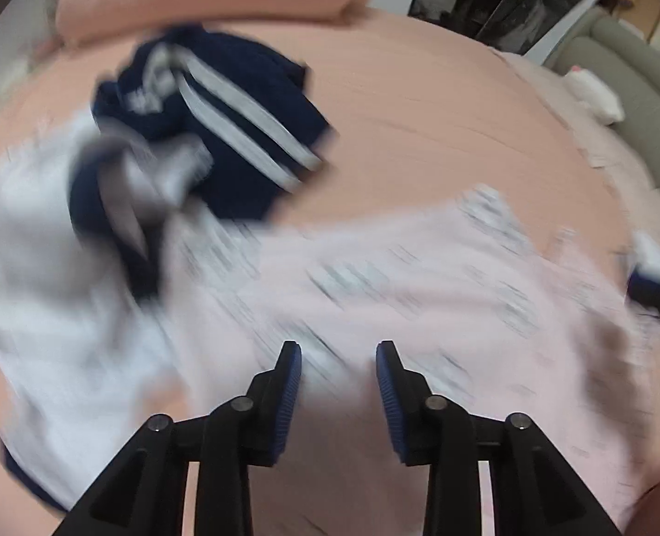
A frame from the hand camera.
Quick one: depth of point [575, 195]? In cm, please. It's 27.8 centimetres away.
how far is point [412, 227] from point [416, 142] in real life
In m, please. Estimated: 0.104 metres.
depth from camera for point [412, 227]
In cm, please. Estimated at 18.2 centimetres.
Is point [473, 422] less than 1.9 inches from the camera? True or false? False.
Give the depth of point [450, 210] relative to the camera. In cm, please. Around 19.6 centimetres.
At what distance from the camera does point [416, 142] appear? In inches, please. About 9.2 inches.
